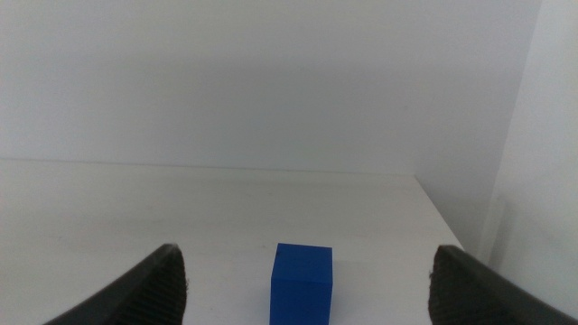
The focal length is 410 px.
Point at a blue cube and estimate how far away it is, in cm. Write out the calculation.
Position in the image: (302, 282)
Edge pixels: (271, 283), (332, 287)
Span in the image = sqrt((332 - 271)**2 + (287 - 283)**2) = 61 px
Real span ~ 4.8 cm
Distance from the camera = focal length * real span / span in the image = 410 * 4.8 / 61 = 32.3 cm
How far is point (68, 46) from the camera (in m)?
0.60
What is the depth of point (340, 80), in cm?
61.1
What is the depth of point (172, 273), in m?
0.10
